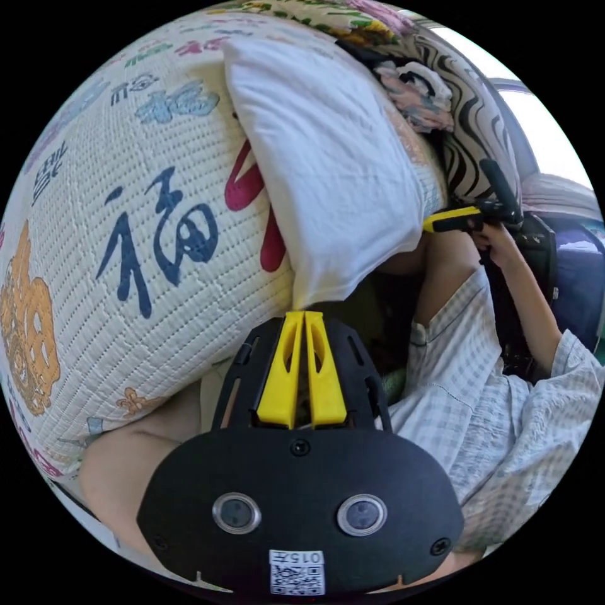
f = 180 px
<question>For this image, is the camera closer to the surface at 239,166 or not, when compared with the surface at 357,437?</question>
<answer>No</answer>
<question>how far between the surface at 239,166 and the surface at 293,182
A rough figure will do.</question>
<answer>Roughly 5 cm in a straight line.</answer>
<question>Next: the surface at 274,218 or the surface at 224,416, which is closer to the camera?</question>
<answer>The surface at 224,416.</answer>
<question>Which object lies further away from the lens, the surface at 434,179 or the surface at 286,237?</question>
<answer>The surface at 434,179, I'd say.</answer>
